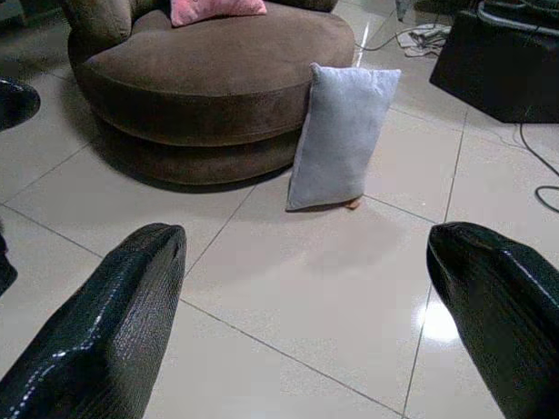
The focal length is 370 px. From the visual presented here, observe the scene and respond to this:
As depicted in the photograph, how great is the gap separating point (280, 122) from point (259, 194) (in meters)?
0.249

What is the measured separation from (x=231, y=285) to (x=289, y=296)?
0.474ft

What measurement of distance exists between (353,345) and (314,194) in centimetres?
40.9

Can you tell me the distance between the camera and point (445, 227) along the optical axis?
9.4cm

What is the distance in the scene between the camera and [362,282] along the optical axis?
0.937 metres

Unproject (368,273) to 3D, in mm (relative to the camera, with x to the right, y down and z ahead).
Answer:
(230, 165, 957)

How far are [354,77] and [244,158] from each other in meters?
0.356

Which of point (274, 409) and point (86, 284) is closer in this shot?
point (86, 284)

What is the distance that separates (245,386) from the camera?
2.512 feet

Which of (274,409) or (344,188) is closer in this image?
(274,409)

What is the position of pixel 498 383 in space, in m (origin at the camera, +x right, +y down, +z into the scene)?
(0.045, 0.036, 0.076)

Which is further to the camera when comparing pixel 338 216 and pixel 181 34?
pixel 338 216

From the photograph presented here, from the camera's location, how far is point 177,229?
97 millimetres

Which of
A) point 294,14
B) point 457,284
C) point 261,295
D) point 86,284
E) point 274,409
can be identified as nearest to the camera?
point 86,284

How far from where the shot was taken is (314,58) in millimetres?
938

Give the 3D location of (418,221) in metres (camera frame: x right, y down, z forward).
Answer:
(0.415, 0.035, 1.102)

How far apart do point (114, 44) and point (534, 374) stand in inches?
40.80

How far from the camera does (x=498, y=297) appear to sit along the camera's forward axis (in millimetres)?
73

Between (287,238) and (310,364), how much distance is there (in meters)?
0.334

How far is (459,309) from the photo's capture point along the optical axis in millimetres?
89

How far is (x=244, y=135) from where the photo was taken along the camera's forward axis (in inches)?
37.10

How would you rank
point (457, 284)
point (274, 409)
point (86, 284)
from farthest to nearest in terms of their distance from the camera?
point (274, 409) → point (457, 284) → point (86, 284)

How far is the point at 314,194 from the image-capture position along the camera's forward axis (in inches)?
40.73
